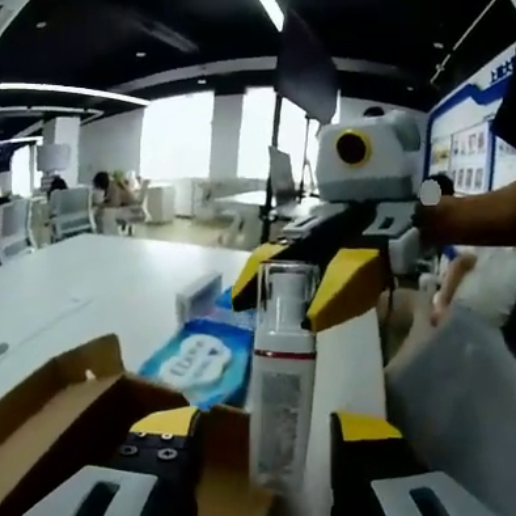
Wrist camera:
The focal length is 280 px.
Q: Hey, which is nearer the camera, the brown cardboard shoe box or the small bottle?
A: small bottle
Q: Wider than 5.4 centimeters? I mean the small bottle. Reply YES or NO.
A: NO
